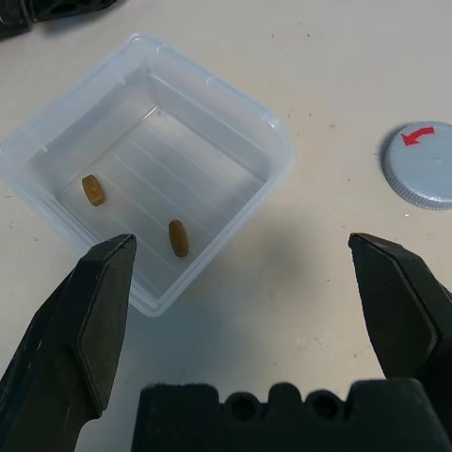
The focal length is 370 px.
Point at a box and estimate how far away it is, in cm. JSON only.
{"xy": [60, 141], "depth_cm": 20.4}
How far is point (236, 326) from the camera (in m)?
0.19
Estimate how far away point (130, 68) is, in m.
0.21
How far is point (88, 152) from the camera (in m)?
0.22
